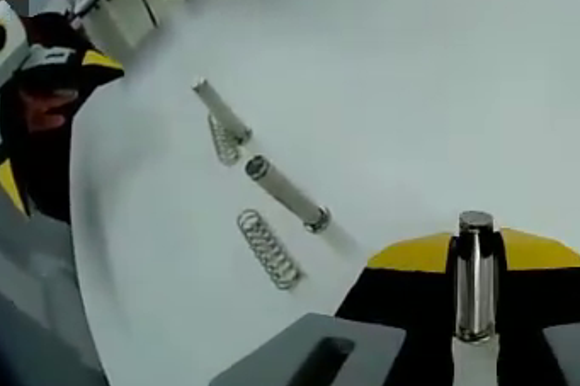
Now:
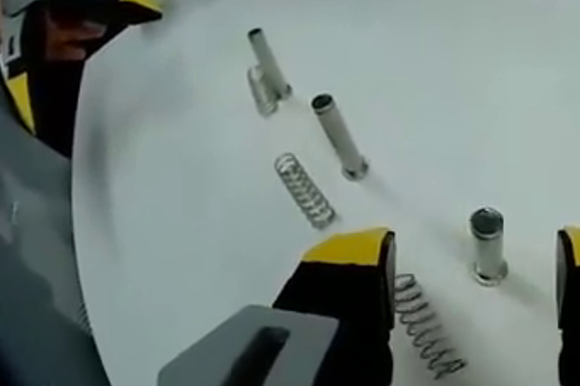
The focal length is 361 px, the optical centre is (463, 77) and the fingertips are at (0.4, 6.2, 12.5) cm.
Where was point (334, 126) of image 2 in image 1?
[279, 187]
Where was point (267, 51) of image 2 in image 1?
[219, 101]
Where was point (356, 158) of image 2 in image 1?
[314, 212]
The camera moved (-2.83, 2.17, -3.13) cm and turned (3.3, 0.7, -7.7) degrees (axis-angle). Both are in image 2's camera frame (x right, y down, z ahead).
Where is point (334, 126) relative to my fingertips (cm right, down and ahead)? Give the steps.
Match in image 1: (279, 187)
Lens distortion: too large to triangulate
Estimated depth ≈ 16.9 cm
Right of the camera ≈ -6.4 cm
Down from the camera ≈ 2.5 cm
Offset = (right, down, depth) − fingertips = (-6.4, 2.5, 16.9) − (0.4, 6.2, 12.5) = (-6.8, -3.7, 4.4) cm
Would the fingertips close on that exact spot? no
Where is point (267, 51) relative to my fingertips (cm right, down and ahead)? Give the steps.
Match in image 1: (219, 101)
Lens distortion: too large to triangulate
Estimated depth ≈ 22.6 cm
Right of the camera ≈ -13.7 cm
Down from the camera ≈ -1.8 cm
Offset = (right, down, depth) − fingertips = (-13.7, -1.8, 22.6) − (0.4, 6.2, 12.5) = (-14.1, -8.0, 10.1) cm
Would the fingertips close on that exact spot? no
